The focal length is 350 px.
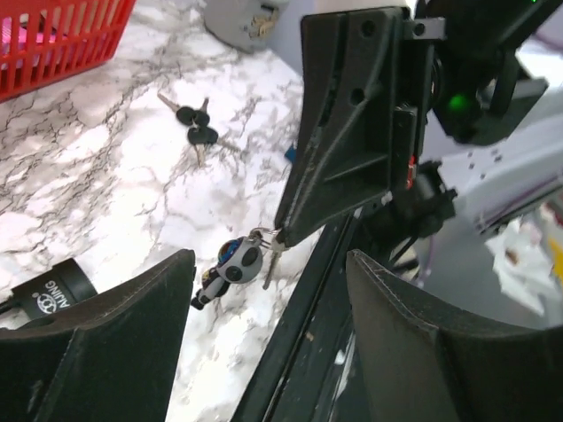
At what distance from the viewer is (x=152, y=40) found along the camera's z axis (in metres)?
0.528

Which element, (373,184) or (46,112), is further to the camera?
(46,112)

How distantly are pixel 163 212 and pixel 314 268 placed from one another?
205mm

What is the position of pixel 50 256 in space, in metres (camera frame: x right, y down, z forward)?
(-0.206, 0.041, 0.308)

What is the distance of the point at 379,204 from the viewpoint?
56.7cm

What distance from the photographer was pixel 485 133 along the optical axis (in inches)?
11.19

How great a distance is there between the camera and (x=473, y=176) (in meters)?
0.422

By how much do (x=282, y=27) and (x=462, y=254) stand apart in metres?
0.575

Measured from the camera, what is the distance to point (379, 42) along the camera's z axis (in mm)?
170

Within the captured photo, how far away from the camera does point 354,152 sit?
0.201 meters

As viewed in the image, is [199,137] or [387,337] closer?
[387,337]

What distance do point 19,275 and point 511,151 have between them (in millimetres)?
522

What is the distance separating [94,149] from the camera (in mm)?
384

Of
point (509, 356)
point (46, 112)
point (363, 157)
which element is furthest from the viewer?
point (46, 112)

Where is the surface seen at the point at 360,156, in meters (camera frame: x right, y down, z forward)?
(0.046, -0.032, 0.203)

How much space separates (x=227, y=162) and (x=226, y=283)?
1.012 feet

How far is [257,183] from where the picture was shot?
489 millimetres

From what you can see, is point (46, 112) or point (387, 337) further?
point (46, 112)

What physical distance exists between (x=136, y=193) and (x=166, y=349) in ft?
0.997

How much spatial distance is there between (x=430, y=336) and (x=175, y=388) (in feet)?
0.995

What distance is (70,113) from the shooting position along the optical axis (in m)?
0.392

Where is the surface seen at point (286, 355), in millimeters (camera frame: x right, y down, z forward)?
(6, 159, 378)

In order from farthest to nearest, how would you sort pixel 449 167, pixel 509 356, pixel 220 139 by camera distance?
1. pixel 220 139
2. pixel 449 167
3. pixel 509 356
